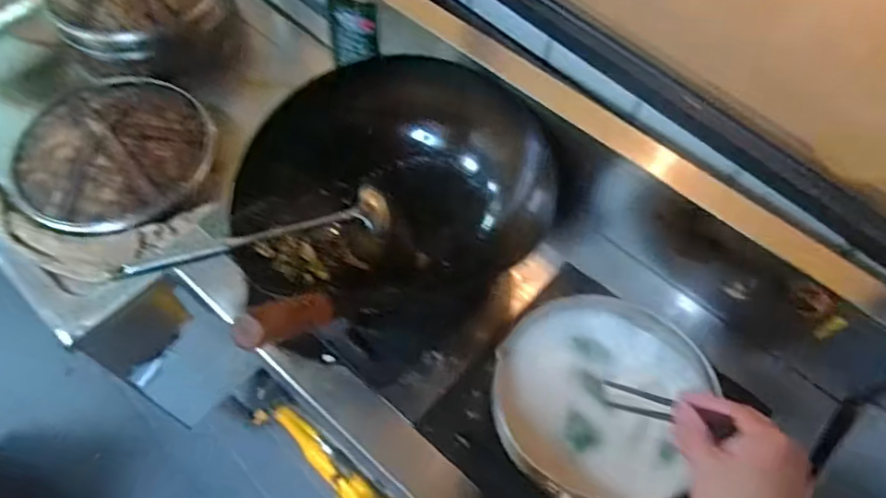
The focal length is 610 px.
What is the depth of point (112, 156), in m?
0.849
